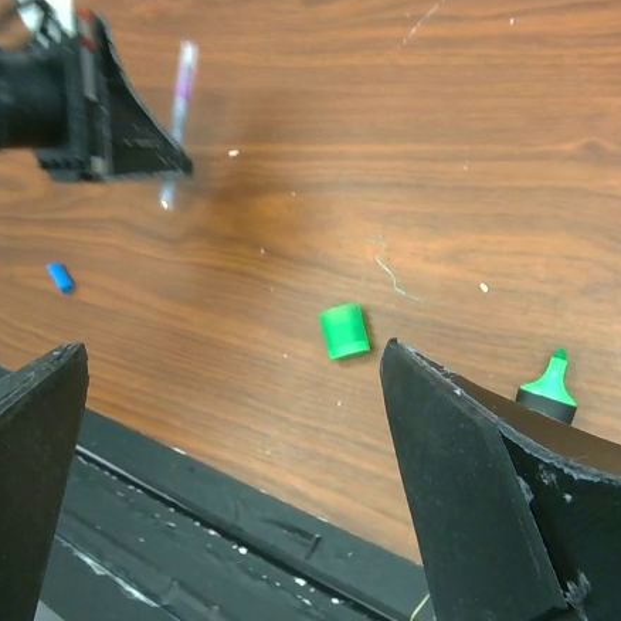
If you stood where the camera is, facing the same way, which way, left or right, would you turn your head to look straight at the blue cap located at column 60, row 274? left
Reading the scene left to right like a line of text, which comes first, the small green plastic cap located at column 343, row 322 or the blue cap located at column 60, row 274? the blue cap
